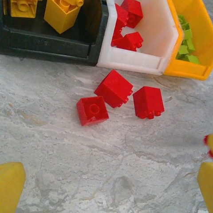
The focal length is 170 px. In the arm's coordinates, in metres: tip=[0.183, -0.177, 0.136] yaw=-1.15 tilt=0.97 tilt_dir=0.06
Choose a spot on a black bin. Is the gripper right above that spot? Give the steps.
Black bin: at (45, 42)
Going straight down, the gripper lands at: (59, 179)
Offset right in the image ≈ -0.044 m
Offset up in the image ≈ 0.142 m
Image right, in the arm's axes = (cos(yaw), sin(yaw)) = (cos(-1.15), sin(-1.15)) = (0.408, -0.913)
Image up, in the arm's axes = (-sin(yaw), cos(yaw)) = (0.913, 0.408)
Move = offset right × image right + offset up × image up = -0.044 × (0.408, -0.913) + 0.142 × (0.913, 0.408) = (0.112, 0.098) m
Goal = tip + move = (0.183, -0.177) + (0.112, 0.098) = (0.295, -0.079) m
Distance to move = √(0.112² + 0.098²) = 0.149 m
Lined up (within 0.02 m)? 0.149 ≥ 0.02, so no
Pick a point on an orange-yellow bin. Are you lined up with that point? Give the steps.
Orange-yellow bin: at (204, 42)
Going straight down, the gripper lands at: (59, 179)
Offset right in the image ≈ 0.243 m
Offset up in the image ≈ 0.256 m
Image right, in the arm's axes = (cos(yaw), sin(yaw)) = (cos(-1.15), sin(-1.15)) = (0.408, -0.913)
Image up, in the arm's axes = (-sin(yaw), cos(yaw)) = (0.913, 0.408)
Move = offset right × image right + offset up × image up = 0.243 × (0.408, -0.913) + 0.256 × (0.913, 0.408) = (0.333, -0.117) m
Goal = tip + move = (0.183, -0.177) + (0.333, -0.117) = (0.516, -0.294) m
Distance to move = √(0.333² + (-0.117)²) = 0.353 m
Lined up (within 0.02 m)? 0.353 ≥ 0.02, so no
